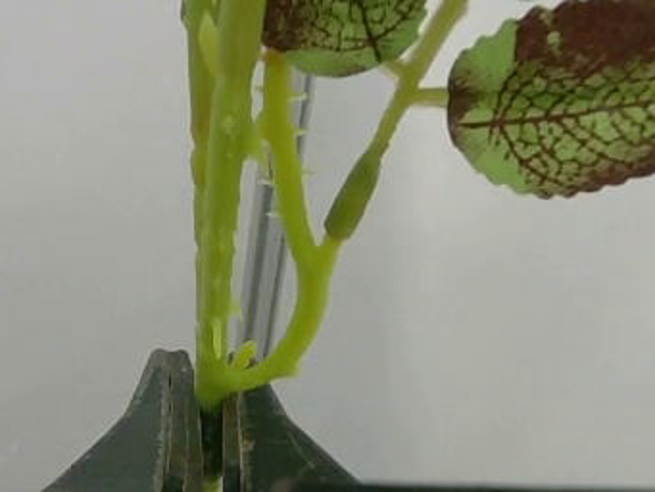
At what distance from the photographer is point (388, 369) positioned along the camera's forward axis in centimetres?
70.1

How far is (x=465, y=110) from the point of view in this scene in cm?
9.8

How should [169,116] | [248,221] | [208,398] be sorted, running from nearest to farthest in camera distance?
[208,398]
[169,116]
[248,221]

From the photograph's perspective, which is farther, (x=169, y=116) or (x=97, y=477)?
(x=169, y=116)

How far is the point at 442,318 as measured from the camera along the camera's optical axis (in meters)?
0.654

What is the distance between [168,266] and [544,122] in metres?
0.524

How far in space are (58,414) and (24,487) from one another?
0.062 m

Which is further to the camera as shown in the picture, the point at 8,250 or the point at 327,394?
the point at 327,394

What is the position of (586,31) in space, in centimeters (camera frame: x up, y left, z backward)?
(2.4, -2.9, -9.1)

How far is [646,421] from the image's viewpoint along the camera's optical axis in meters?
0.597

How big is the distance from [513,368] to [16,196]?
41.4cm

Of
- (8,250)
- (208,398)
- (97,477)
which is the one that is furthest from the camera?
(8,250)

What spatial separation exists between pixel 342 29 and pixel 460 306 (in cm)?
56.4

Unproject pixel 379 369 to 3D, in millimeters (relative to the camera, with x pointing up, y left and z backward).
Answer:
(-115, -46, -706)

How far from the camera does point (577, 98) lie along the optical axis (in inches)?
3.69

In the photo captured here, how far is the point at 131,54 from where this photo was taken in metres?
0.476

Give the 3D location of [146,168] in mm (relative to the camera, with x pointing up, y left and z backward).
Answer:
(55, 129, -529)

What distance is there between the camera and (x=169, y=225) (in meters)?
0.577

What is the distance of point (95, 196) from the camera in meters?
0.491

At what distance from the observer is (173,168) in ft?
1.818

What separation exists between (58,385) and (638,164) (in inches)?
19.82

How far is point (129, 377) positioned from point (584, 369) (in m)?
0.361
